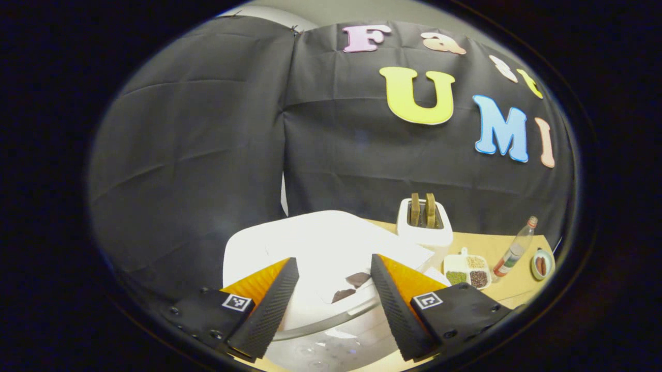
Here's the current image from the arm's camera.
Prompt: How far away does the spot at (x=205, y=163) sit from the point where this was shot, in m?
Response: 0.546

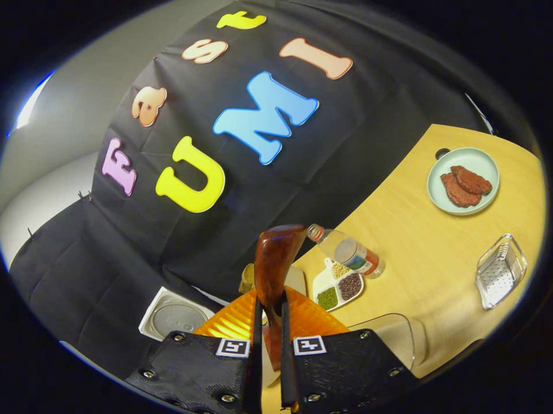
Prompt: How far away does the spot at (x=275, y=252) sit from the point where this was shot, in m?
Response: 0.093

